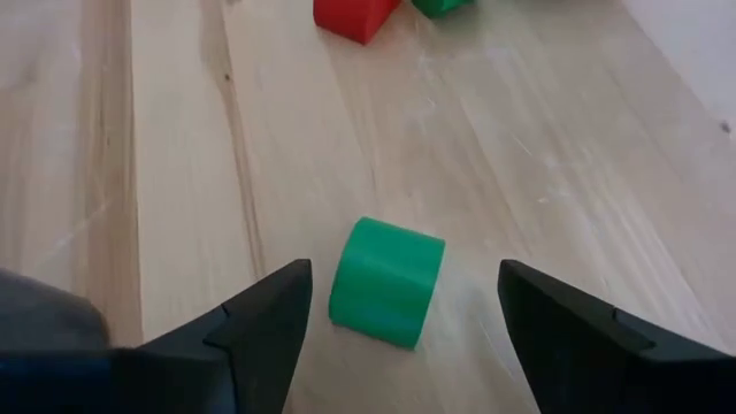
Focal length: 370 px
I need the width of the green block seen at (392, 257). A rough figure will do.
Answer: 1 in.
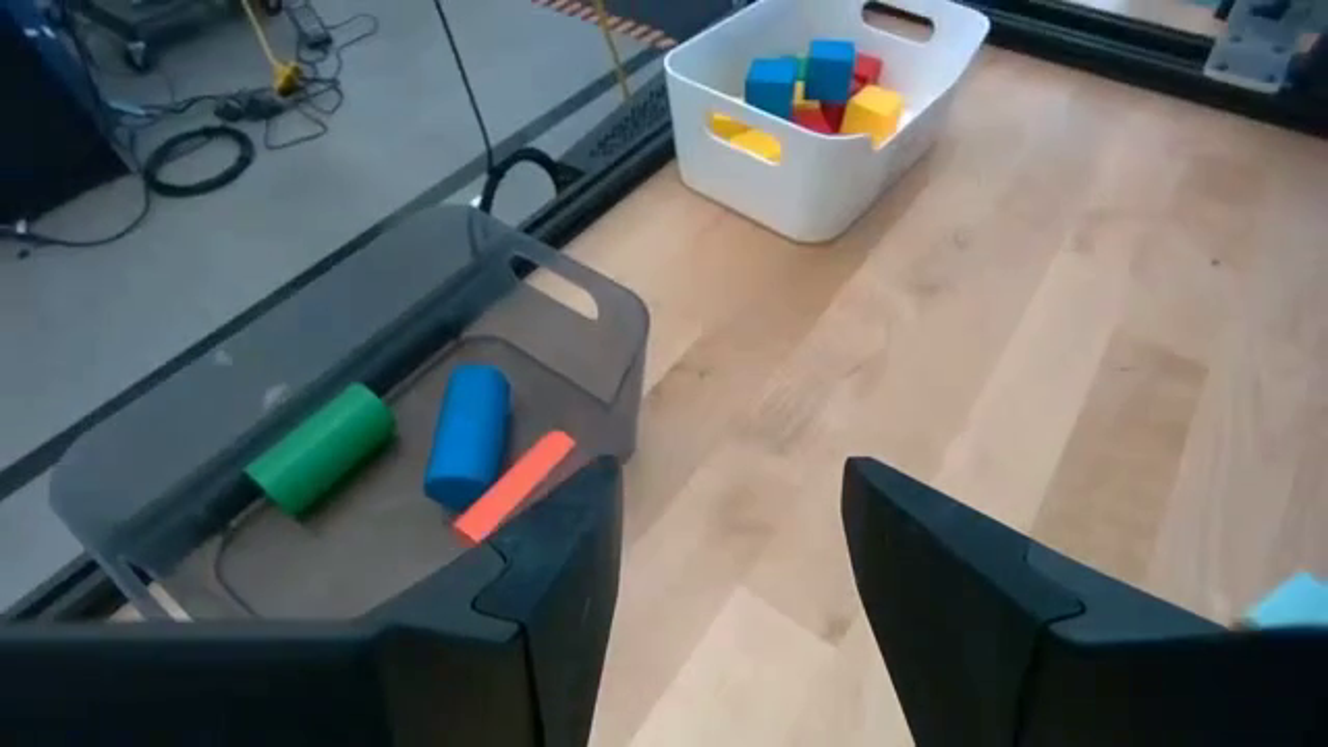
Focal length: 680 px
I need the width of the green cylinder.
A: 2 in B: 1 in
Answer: B
